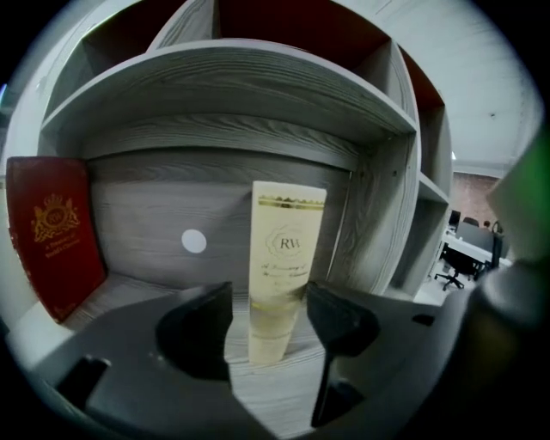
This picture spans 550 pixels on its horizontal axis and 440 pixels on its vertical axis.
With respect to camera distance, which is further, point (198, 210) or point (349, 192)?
point (349, 192)

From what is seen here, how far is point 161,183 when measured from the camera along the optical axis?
169mm

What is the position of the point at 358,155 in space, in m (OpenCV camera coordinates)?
(0.154, -0.121, 0.202)

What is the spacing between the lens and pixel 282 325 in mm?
100

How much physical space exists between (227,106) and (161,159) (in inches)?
5.26

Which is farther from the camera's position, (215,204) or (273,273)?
(215,204)

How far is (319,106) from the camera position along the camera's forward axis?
11.9cm

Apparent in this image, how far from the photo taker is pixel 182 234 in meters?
0.198

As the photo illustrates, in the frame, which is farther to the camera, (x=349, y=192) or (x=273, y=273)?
(x=349, y=192)

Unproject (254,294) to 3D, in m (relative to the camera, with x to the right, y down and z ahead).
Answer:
(-0.017, 0.062, 0.099)

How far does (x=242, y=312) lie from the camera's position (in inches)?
7.79

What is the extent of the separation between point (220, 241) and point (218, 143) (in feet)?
0.515

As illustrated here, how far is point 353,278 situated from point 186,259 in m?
0.304

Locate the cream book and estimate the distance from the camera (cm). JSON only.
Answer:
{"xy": [283, 266], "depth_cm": 8.4}

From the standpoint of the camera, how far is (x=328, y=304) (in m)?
0.064

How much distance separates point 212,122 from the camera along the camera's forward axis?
145 millimetres

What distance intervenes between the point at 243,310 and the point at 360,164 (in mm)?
337

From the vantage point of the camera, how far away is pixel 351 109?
4.27 inches
